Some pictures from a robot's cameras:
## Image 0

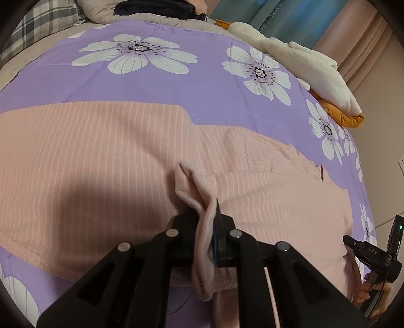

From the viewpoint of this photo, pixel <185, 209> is 10.4 centimeters away.
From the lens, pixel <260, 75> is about 36.7 centimeters away.
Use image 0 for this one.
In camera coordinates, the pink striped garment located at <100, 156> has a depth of 9.2 centimeters.
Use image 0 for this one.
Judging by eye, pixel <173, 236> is 7.5 centimeters from the camera.
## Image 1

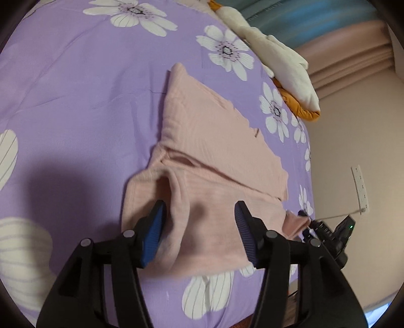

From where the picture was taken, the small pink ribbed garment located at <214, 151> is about 20.1 centimeters away.
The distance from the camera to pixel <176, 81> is 18.2 centimeters.
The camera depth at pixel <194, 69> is 27.5 centimeters.
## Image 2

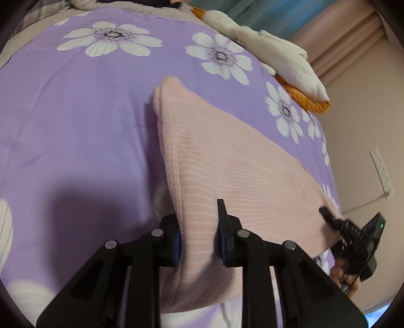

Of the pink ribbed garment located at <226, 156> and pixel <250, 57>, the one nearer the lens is the pink ribbed garment located at <226, 156>.
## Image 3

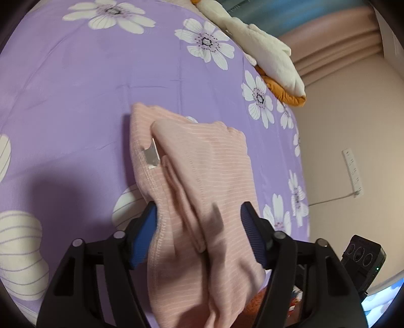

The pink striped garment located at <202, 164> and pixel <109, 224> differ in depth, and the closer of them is pixel <109, 224>.
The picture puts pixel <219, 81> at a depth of 39.7 centimeters.
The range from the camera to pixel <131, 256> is 6.3 centimeters.
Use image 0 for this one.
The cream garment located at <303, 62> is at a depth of 43.1 centimeters.
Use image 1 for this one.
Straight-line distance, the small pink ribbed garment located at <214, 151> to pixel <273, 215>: 18.1 centimeters.
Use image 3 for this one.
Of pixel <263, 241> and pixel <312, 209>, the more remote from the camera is pixel <312, 209>.
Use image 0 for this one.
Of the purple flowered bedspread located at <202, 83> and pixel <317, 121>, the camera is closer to the purple flowered bedspread located at <202, 83>.
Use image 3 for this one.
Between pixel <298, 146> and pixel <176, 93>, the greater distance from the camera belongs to pixel <298, 146>.
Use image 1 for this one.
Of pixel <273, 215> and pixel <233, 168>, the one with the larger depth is pixel <273, 215>.
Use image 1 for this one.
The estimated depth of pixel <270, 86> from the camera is 54.4 centimeters.
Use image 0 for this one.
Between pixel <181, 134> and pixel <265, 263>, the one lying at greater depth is pixel <181, 134>.
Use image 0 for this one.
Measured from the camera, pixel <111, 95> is 13.3 centimeters away.
